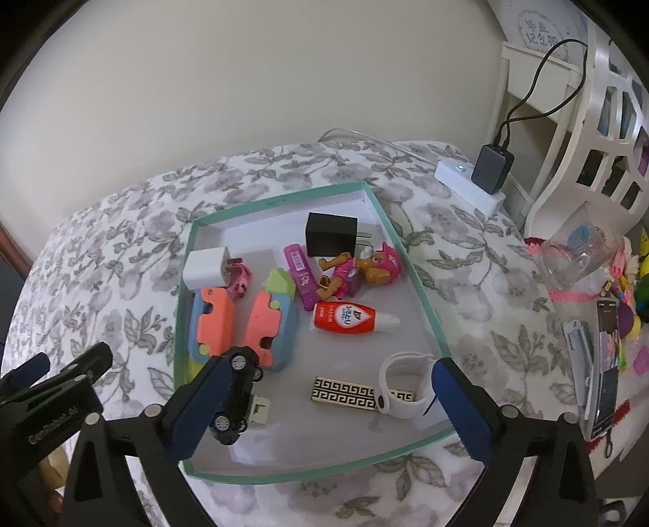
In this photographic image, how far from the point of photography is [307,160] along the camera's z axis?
0.390 m

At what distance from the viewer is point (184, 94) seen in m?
0.326

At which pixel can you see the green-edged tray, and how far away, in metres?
[422, 292], 0.212 metres

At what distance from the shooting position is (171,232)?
12.63 inches

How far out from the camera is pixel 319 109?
39.7cm

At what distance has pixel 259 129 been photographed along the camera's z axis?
42.2 centimetres

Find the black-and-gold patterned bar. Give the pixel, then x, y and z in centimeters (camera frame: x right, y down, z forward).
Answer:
[345,391], at (1.3, 8.2, 18.0)

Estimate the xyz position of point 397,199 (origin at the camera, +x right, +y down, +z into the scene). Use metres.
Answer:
(0.095, -0.119, 0.322)

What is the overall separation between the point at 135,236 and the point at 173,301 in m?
0.196

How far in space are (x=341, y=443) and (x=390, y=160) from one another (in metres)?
0.413

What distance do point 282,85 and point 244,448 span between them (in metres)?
0.542

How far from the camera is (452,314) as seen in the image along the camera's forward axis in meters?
0.227

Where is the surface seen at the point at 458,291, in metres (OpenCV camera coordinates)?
(0.138, 0.006, 0.241)

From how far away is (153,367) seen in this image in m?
0.211

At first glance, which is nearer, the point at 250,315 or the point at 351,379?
the point at 351,379

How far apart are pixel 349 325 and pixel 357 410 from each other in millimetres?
72

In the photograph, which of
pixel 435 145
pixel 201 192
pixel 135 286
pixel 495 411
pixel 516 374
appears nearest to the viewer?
pixel 495 411

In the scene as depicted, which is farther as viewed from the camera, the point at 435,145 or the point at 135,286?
the point at 435,145

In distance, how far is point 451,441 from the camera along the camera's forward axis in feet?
0.533
